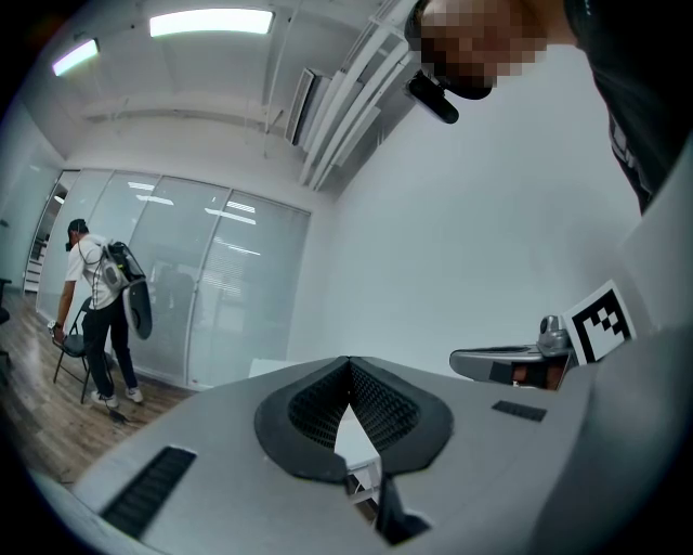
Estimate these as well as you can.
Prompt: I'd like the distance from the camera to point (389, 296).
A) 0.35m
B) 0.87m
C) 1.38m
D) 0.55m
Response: B

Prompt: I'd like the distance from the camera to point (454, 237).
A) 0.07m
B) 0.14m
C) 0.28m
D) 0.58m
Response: D

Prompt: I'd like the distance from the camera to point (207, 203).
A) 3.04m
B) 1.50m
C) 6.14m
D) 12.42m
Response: B

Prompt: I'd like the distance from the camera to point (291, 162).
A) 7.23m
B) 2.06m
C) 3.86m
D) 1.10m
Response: B

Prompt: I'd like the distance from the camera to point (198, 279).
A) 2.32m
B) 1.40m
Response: B

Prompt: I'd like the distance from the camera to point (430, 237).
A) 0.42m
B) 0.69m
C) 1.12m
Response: B

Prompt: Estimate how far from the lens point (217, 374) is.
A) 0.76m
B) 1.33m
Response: B

